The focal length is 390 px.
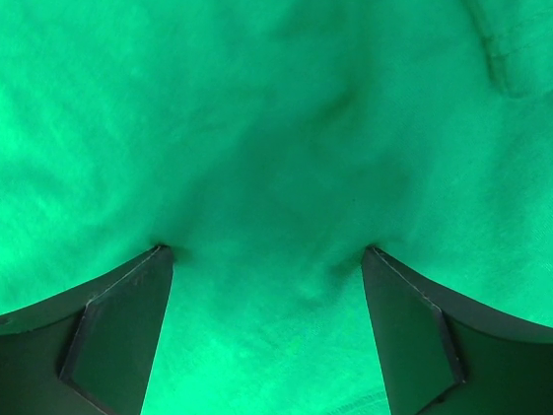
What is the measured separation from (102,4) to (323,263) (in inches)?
4.47

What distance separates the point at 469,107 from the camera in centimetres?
12.4

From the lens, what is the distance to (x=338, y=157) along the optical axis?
0.132m

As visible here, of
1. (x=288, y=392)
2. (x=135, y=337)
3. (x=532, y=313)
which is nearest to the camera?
(x=135, y=337)

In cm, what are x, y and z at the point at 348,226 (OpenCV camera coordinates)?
(2.6, 0.7, 14.2)

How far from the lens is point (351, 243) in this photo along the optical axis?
0.476 feet

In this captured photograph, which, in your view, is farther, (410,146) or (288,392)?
(288,392)

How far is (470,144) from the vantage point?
12.9 cm

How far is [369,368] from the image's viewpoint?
0.170m

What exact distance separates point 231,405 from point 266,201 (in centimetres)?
10.6

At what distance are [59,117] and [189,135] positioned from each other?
4.4cm

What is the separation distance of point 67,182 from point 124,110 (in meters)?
0.035

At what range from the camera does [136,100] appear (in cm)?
12.4

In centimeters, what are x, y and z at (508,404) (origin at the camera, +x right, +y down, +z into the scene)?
(3.7, 3.1, 6.1)

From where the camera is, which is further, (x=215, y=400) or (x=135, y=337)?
(x=215, y=400)

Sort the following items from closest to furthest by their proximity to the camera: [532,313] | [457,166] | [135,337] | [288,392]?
[135,337], [457,166], [532,313], [288,392]

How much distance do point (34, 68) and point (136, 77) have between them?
1.29 inches

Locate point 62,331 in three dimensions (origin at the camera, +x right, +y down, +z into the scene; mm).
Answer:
(-41, 24, 72)

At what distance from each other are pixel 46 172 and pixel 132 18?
0.203ft

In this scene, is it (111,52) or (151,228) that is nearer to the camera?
(111,52)

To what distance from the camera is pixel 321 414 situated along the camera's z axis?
0.183m

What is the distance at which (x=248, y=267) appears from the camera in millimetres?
150

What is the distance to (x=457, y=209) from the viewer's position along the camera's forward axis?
0.455 ft
